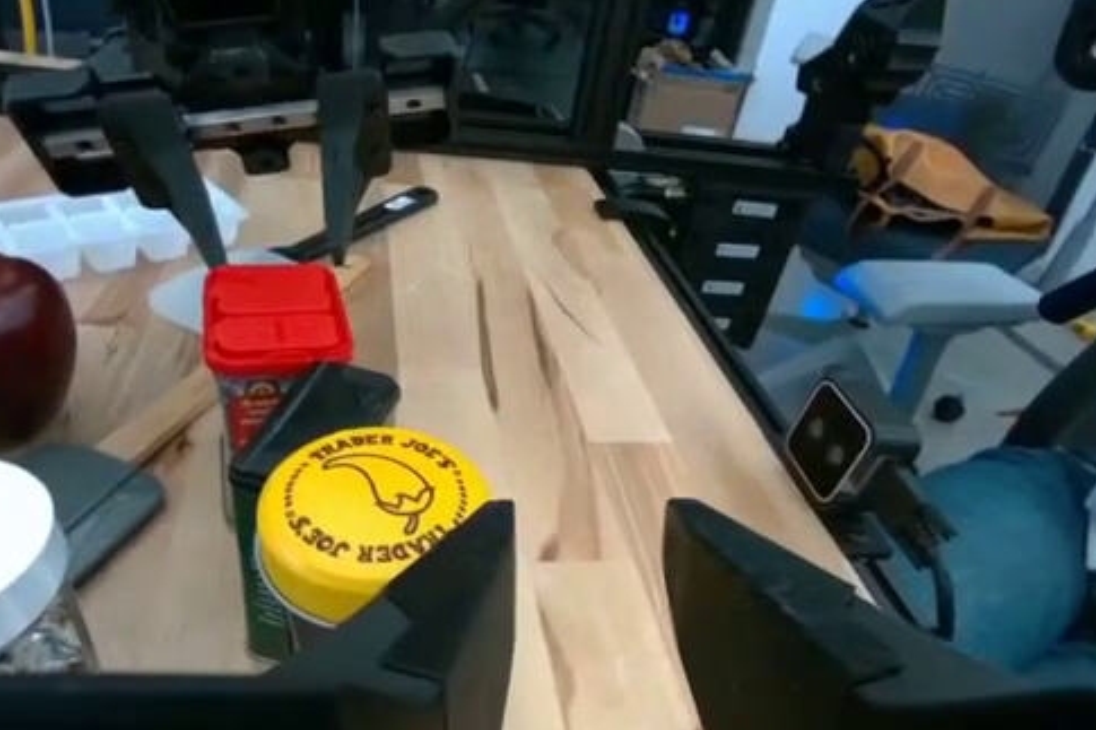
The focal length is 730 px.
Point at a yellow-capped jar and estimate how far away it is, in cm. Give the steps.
Location: (373, 489)
Endpoints: (266, 582), (435, 439)
Apparent size = √((435 - 266)² + (582 - 439)²) = 221 px
Actual size ≈ 4.9 cm
Distance = focal length × actual size / apparent size = 730 × 4.9 / 221 = 16.2 cm
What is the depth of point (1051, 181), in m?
1.606
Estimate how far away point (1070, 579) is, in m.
0.568
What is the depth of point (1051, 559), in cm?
56.7
